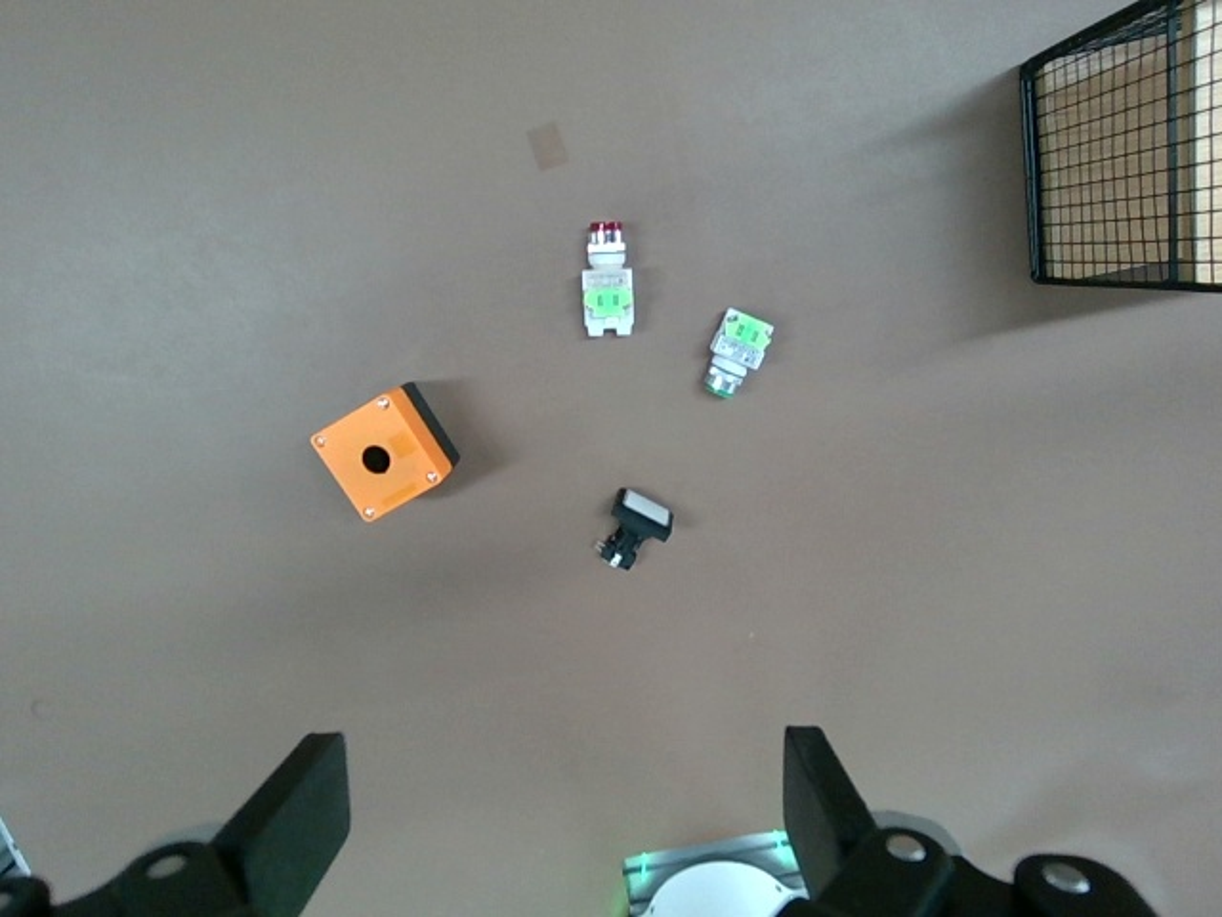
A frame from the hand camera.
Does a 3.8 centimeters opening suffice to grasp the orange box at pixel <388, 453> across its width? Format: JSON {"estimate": false}
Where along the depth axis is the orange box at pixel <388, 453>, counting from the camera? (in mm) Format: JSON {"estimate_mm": 545}
